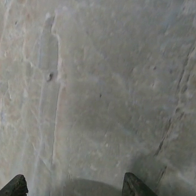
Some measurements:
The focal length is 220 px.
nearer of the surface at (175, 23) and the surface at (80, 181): The surface at (175, 23).
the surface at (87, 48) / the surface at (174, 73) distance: 1.7 inches.
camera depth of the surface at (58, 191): 4.9 inches.
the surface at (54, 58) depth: 4.7 inches.
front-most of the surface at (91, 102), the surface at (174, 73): The surface at (174, 73).
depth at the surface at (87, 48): 4.2 inches.
